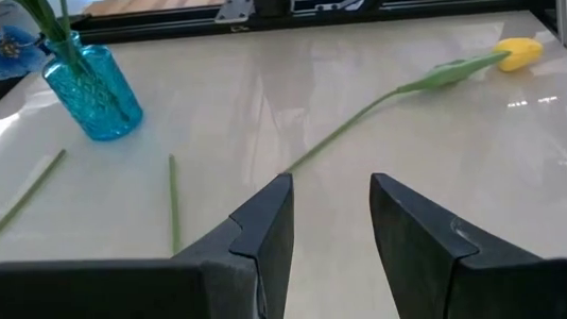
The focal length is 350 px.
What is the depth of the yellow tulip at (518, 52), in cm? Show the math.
Real size ~ 3.3 cm
Opposite edges: (514, 38), (523, 67)
Size in the image = sqrt((523 - 514)**2 + (67 - 38)**2) = 30 px
Distance from the camera = focal length * real size / size in the image = 350 * 3.3 / 30 = 38.5 cm
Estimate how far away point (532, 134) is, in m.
0.309
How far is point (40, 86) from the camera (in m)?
0.470
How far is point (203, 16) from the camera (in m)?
0.546
